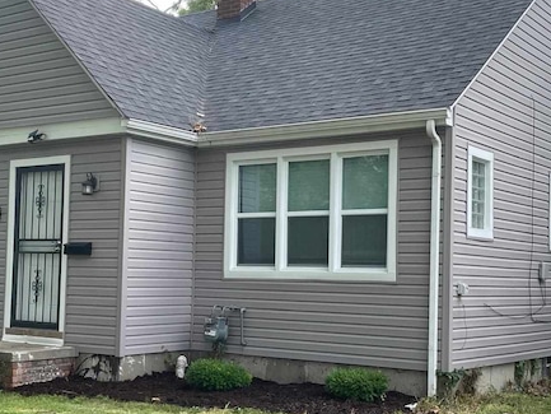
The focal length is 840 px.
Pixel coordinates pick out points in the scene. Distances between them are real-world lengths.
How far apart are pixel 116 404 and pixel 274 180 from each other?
3367 mm

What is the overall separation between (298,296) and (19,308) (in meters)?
3.76

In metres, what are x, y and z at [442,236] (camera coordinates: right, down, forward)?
(1.77, 0.31, 8.90)

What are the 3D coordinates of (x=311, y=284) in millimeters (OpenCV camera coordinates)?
(417, 909, 9767)

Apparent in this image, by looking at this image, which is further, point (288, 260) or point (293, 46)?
point (293, 46)

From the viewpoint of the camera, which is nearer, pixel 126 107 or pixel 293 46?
pixel 126 107

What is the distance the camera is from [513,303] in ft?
34.0

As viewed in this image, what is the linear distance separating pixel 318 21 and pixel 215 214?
13.4 ft

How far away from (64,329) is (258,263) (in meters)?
2.54

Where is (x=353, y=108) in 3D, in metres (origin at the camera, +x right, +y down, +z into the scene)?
(0.89, -1.13, 9.68)

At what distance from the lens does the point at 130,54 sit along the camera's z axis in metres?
11.4

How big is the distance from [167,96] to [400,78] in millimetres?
3057

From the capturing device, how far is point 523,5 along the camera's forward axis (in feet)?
35.2

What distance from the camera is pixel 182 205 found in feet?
34.8

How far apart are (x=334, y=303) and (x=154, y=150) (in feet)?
9.49

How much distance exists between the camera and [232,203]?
10498 millimetres

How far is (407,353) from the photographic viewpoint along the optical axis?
898cm

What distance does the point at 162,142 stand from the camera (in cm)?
1035

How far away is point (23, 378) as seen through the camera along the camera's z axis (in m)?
9.46

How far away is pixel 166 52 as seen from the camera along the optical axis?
12.4 metres
